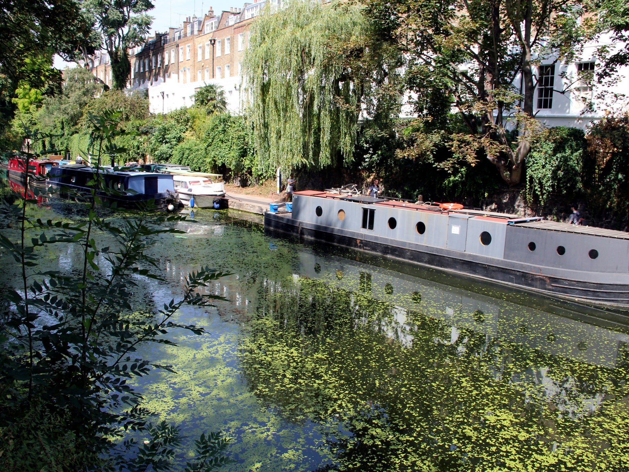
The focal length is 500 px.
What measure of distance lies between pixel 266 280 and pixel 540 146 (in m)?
8.70

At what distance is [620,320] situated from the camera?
8.83 meters

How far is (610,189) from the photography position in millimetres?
12901

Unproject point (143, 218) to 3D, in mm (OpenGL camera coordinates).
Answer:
(-1089, 114, -3194)

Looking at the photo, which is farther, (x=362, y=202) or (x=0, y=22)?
(x=362, y=202)

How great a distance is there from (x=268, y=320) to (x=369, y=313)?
1.80m

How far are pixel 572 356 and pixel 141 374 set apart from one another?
6.26 metres

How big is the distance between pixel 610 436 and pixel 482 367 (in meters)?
1.80

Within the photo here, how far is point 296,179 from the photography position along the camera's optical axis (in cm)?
2106

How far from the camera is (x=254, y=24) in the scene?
1747cm

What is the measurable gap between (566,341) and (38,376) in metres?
7.46

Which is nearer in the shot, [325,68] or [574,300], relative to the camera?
[574,300]

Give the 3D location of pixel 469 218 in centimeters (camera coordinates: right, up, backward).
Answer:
(359, 40, -1147)

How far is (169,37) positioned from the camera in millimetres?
41156

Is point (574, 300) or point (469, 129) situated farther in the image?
point (469, 129)

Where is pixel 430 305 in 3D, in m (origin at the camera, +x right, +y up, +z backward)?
(2.19, -1.31, -9.34)

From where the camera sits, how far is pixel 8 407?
3.03m

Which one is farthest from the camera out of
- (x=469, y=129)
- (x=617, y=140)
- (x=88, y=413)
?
(x=469, y=129)

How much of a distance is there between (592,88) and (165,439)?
49.2ft

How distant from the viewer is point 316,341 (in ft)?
24.0

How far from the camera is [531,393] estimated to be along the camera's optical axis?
603cm

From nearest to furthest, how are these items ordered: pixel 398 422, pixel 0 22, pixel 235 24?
pixel 398 422
pixel 0 22
pixel 235 24

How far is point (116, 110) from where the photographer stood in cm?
307
